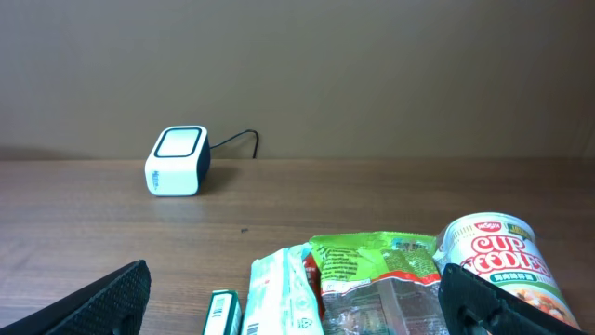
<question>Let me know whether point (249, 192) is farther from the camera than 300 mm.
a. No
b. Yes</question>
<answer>b</answer>
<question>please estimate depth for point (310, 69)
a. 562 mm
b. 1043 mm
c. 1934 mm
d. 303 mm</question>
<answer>a</answer>
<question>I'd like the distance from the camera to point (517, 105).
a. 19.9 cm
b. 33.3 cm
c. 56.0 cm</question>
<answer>c</answer>
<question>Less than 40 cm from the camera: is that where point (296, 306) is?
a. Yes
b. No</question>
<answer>a</answer>
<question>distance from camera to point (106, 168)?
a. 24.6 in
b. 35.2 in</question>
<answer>a</answer>
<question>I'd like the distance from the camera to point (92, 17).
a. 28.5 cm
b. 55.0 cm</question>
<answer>b</answer>
